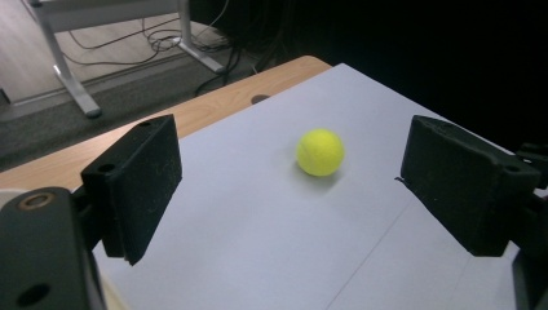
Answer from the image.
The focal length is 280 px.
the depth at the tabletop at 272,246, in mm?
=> Approximately 324 mm
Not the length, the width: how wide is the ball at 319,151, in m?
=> Approximately 0.065 m
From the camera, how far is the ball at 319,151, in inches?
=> Approximately 14.5 in
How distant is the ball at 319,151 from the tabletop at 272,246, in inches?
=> Approximately 5.3 in
